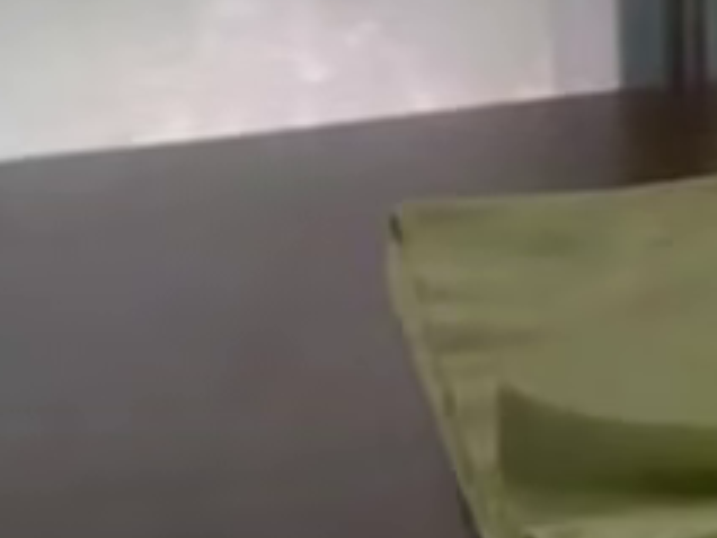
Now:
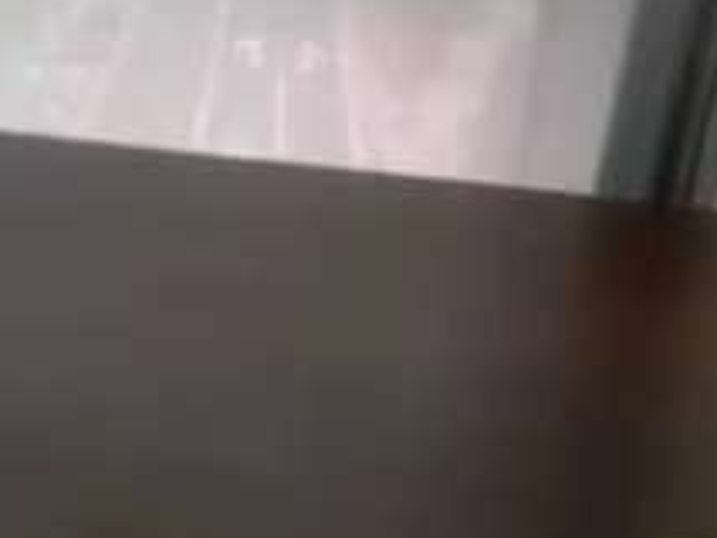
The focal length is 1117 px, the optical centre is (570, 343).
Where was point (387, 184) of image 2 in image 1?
[431, 109]
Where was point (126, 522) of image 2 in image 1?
[267, 329]
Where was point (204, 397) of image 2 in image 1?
[309, 256]
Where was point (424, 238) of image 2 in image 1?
[465, 136]
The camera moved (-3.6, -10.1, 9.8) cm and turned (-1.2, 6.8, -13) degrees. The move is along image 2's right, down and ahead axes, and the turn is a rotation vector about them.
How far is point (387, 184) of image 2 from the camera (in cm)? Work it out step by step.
Match in image 1: (431, 109)
Lens distortion: small
With the camera's turn undone = (431, 109) rotated by (1.2, -6.8, 13) degrees = (355, 39)
Disparity in y = 39 - 184 = -145 px
Pixels from centre = 39 - 343 = -304 px
Depth = (focal length * move down - pixels from centre * move ahead) / disparity = (1117 * (-10.1) - (-304) * 9.8) / (-145) = (-11281.7 - (-2979.2)) / (-145) = -8302.5 / (-145) = 57.3 cm
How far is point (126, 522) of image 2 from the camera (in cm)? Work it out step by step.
Match in image 1: (267, 329)
Lens distortion: small
With the camera's turn undone = (267, 329) rotated by (1.2, -6.8, 13) degrees = (134, 219)
Disparity in y = 219 - 522 = -303 px
Pixels from centre = 219 - 343 = -124 px
Depth = (focal length * move down - pixels from centre * move ahead) / disparity = (1117 * (-10.1) - (-124) * 9.8) / (-303) = (-11281.7 - (-1215.2)) / (-303) = -10066.5 / (-303) = 33.2 cm
